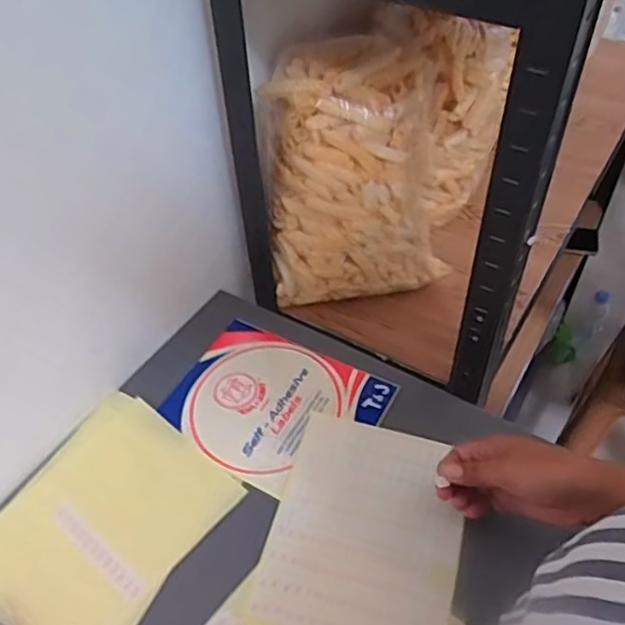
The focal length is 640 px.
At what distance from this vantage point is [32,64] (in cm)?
58.0

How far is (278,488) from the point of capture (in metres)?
0.592

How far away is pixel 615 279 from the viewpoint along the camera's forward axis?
5.002 feet

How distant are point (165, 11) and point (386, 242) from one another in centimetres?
30.8

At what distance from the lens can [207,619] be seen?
514 mm

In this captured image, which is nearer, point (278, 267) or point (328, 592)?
point (328, 592)

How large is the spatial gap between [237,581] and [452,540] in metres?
0.185

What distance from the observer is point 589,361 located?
166.9 cm

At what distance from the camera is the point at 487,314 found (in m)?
0.596

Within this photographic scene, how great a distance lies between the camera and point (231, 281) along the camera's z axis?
0.751 meters

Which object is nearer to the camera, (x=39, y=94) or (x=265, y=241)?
(x=39, y=94)

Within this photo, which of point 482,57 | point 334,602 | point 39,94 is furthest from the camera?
point 482,57

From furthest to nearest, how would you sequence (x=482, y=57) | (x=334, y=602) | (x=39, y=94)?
(x=482, y=57), (x=39, y=94), (x=334, y=602)

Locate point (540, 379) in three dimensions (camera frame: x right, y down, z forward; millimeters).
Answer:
(564, 166, 1579)

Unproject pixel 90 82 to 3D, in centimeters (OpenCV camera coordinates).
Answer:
(-20.9, -21.7, 60.3)

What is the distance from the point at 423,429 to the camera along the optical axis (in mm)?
617

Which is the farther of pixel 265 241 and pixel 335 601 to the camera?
pixel 265 241

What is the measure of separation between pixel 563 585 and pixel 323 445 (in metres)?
0.327

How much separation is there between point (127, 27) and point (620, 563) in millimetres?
556

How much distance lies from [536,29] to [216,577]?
0.480m

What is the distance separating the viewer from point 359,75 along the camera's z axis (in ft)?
1.937

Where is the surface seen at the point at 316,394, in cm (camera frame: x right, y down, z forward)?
(0.4, 8.4, 65.4)

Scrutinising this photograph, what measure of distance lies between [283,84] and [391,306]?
28.5 centimetres
